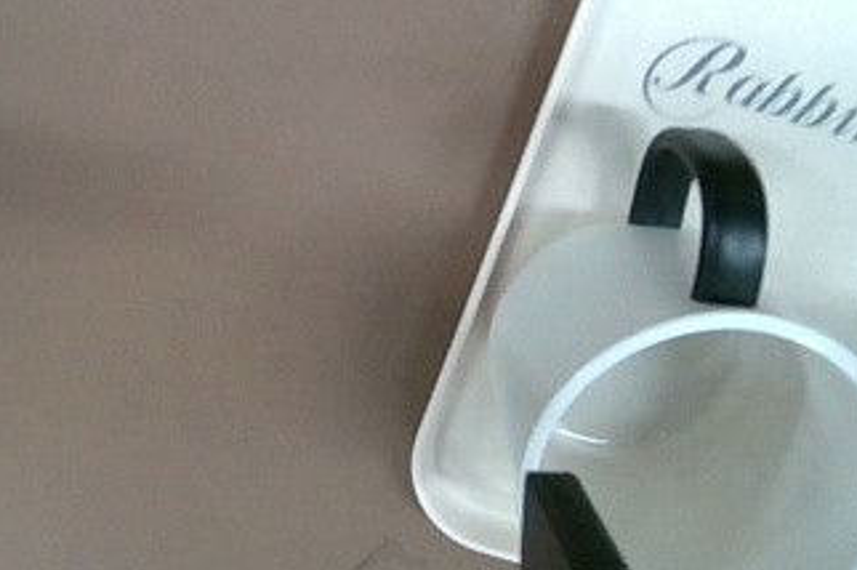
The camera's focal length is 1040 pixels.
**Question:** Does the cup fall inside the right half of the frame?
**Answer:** yes

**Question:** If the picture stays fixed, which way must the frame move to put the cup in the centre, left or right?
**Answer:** right

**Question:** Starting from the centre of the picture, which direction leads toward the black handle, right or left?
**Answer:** right

